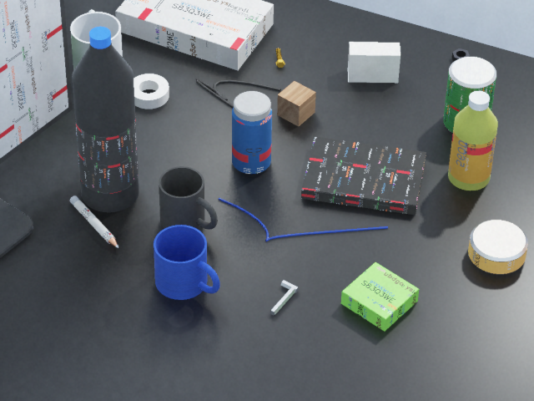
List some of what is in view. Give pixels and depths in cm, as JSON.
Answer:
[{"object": "can", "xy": [497, 246], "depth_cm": 260.8}]

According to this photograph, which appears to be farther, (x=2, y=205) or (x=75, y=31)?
(x=75, y=31)

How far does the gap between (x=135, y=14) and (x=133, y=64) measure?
88mm

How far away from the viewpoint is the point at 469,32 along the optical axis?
10.666ft

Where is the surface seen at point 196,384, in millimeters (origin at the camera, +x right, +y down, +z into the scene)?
(-97, 253, 2461)

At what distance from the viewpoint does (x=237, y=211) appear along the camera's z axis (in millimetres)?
2700

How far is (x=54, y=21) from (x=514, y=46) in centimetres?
98.3

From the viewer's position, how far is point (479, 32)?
3.24m

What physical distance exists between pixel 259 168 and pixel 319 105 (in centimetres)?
19.1

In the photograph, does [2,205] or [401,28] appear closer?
[2,205]

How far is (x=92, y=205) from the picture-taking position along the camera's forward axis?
2.70 metres

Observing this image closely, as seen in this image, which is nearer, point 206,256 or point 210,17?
point 206,256

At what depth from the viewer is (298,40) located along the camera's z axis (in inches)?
117.67

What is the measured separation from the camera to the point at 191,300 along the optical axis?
2.57 metres

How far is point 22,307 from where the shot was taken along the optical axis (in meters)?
2.56

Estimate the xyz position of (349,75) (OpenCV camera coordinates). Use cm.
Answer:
(13.3, -20.2, 290.5)

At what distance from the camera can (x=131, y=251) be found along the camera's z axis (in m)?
2.64

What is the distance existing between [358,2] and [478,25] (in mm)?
233
